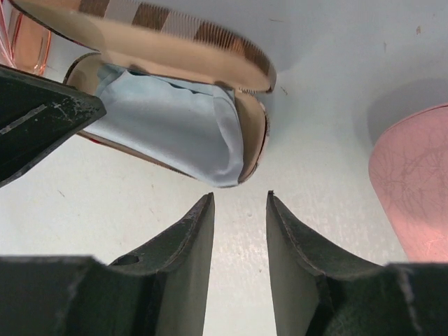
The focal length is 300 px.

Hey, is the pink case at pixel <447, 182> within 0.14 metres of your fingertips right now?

Yes

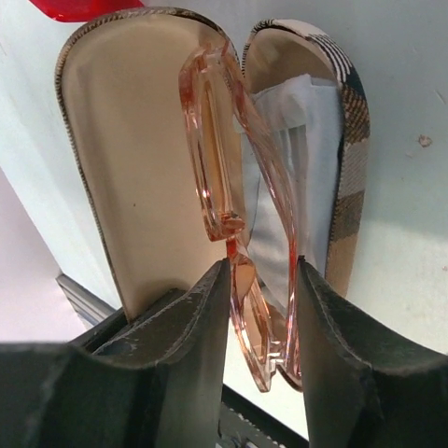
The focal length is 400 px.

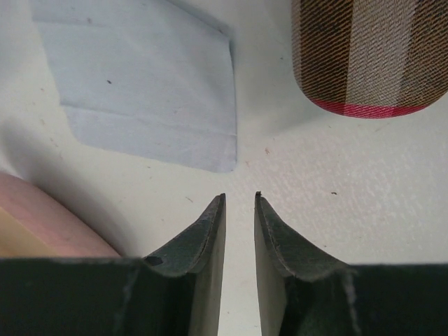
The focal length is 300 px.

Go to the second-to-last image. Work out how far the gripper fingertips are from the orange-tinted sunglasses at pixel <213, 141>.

0.052 metres

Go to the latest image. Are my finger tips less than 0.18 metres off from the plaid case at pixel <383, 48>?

Yes

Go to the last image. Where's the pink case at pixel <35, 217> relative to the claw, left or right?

Left

